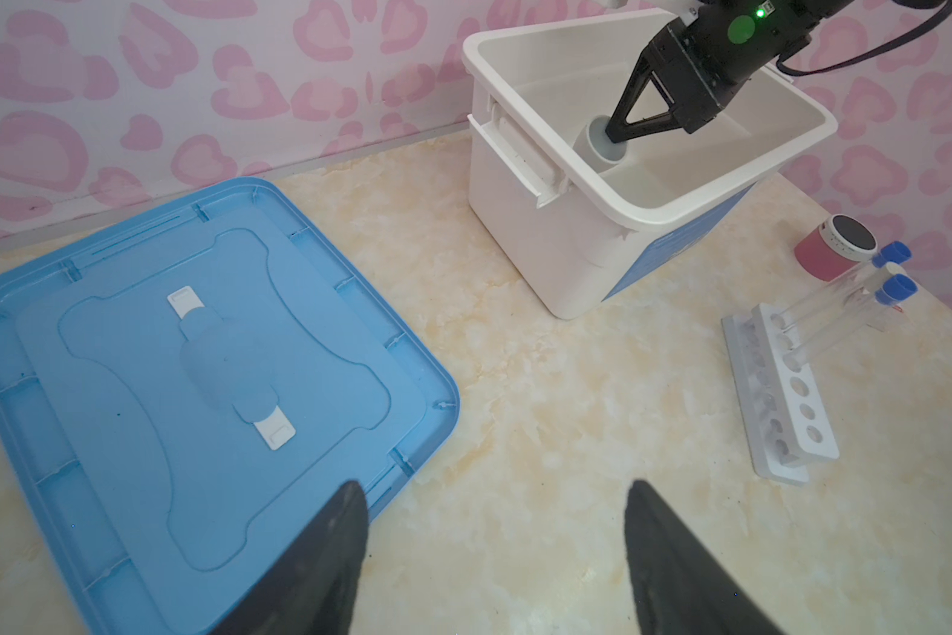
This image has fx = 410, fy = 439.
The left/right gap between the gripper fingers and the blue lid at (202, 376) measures 22 cm left.
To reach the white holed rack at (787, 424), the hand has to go right.
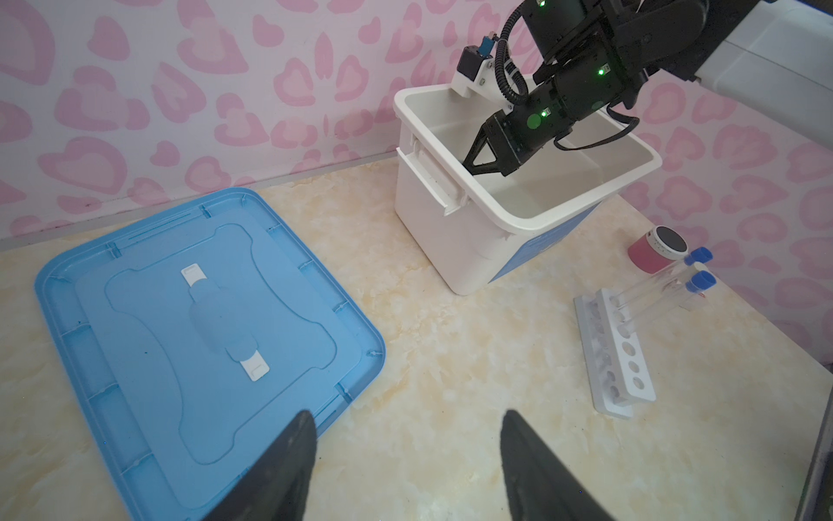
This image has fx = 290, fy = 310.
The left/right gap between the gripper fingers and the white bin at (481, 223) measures 8 cm right.
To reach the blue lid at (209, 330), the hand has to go left.
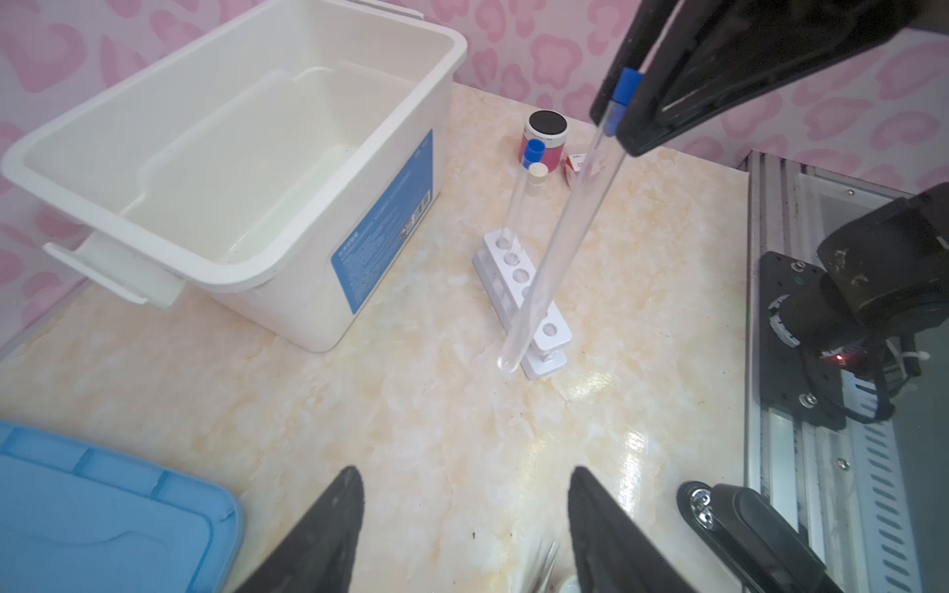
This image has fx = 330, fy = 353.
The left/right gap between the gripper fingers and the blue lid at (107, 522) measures 29 cm left.
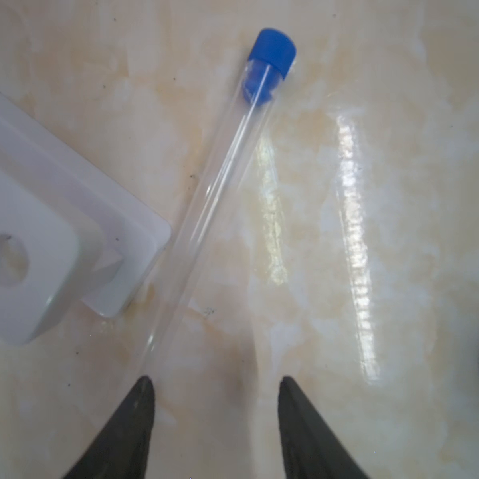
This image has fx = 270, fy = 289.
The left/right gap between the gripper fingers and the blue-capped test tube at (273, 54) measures 2 cm right.
